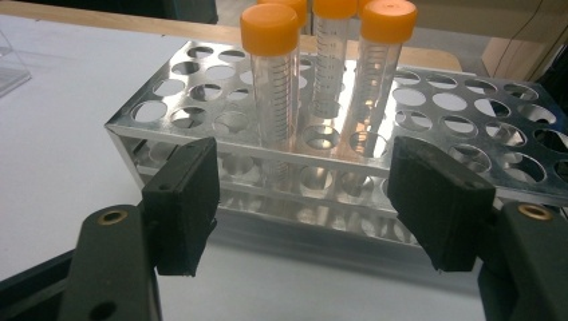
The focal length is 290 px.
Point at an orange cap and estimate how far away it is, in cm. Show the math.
Pixel: (268, 20)
Edges: (241, 30), (296, 30)
Size in the image = 296 - 241 = 55 px
True size ≈ 1.9 cm
Distance = focal length * true size / size in the image = 290 * 1.9 / 55 = 10.0 cm
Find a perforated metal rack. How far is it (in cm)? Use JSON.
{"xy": [492, 119], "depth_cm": 15.8}
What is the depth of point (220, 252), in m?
0.180
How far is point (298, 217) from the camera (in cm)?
17.5
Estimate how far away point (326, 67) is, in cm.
15.9
